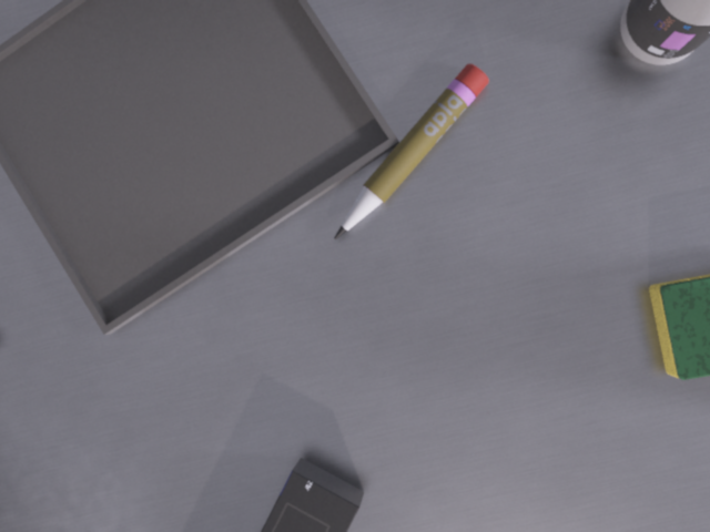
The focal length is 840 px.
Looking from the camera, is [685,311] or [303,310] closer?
[685,311]

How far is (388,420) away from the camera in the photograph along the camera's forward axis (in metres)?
0.527

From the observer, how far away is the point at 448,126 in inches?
20.31

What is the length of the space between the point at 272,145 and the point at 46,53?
6.53 inches

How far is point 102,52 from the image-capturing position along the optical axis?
544 mm

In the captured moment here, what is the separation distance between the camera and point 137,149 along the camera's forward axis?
1.775 feet

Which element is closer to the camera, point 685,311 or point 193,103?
point 685,311

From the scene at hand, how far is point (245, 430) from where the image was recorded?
535 millimetres

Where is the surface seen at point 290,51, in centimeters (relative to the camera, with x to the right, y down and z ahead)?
(-4.2, -13.7, 53.4)

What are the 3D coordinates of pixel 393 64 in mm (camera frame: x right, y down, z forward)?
(24, -128, 531)

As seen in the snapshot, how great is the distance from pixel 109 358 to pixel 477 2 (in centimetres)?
32.9

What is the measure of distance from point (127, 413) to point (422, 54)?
300 millimetres

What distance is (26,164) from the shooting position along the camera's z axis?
1.796 feet

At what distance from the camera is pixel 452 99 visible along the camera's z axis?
1.673 ft

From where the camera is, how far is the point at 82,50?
1.789ft

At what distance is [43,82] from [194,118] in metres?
0.106

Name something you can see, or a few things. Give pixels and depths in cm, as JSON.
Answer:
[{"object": "marker", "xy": [416, 143], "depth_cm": 51.1}, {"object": "tray", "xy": [168, 134], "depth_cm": 53.9}]
